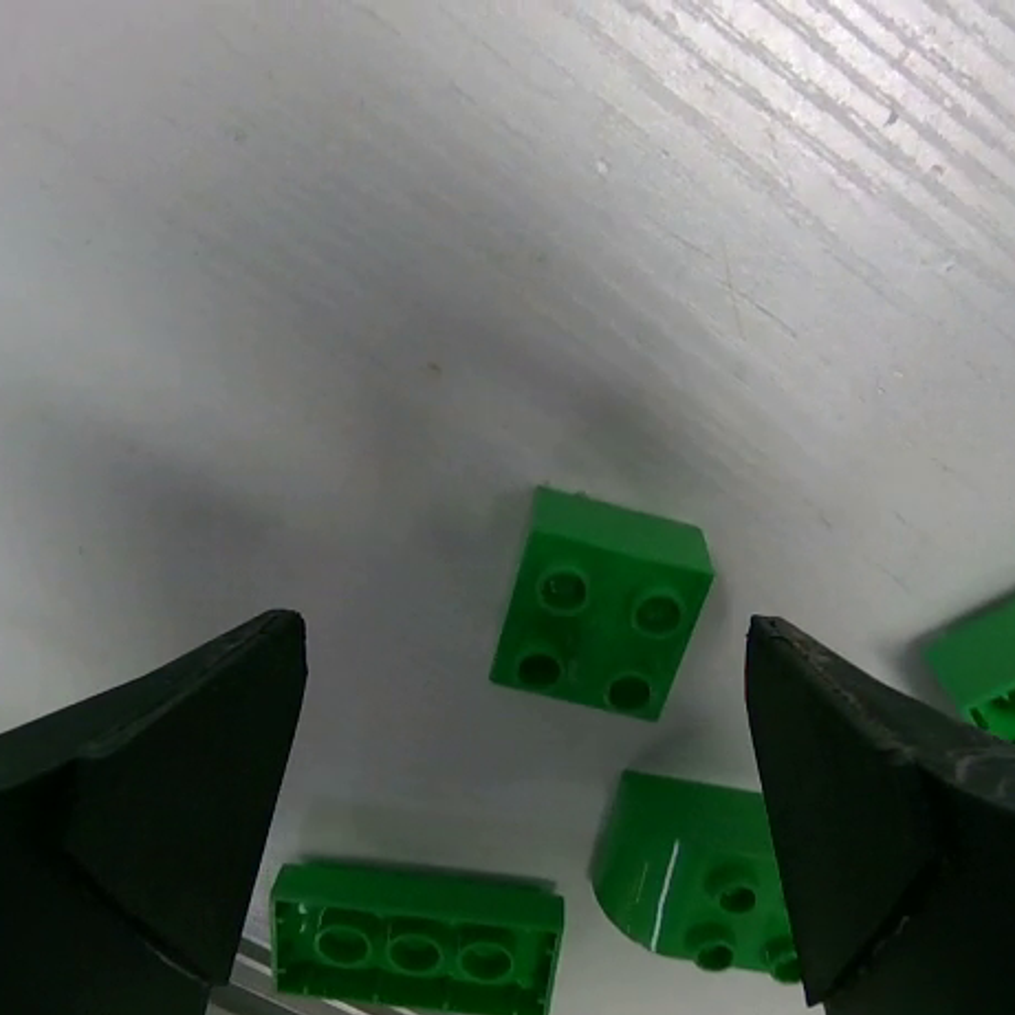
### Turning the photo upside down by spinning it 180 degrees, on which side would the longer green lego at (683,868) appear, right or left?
Left.

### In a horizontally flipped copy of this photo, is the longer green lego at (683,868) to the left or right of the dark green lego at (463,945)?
Left.

